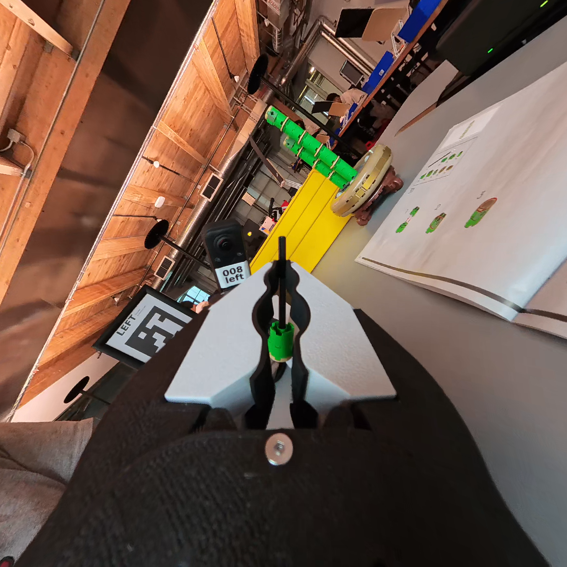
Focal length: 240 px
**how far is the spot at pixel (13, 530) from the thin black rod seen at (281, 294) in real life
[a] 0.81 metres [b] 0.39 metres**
[b] 0.39 metres

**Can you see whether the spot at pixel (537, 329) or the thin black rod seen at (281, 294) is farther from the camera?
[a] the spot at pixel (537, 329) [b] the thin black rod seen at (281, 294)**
[b] the thin black rod seen at (281, 294)

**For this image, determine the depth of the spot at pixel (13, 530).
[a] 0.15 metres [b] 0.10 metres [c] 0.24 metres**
[c] 0.24 metres

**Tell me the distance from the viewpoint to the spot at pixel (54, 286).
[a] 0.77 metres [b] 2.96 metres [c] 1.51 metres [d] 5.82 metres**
[b] 2.96 metres

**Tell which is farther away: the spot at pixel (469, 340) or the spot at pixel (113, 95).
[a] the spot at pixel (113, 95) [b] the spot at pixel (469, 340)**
[a] the spot at pixel (113, 95)

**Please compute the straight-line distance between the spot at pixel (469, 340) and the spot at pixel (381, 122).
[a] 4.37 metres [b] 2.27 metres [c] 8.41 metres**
[a] 4.37 metres

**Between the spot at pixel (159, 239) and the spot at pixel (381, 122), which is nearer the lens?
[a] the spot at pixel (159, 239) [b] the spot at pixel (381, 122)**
[a] the spot at pixel (159, 239)

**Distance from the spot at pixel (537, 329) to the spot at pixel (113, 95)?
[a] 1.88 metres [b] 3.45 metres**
[b] 3.45 metres

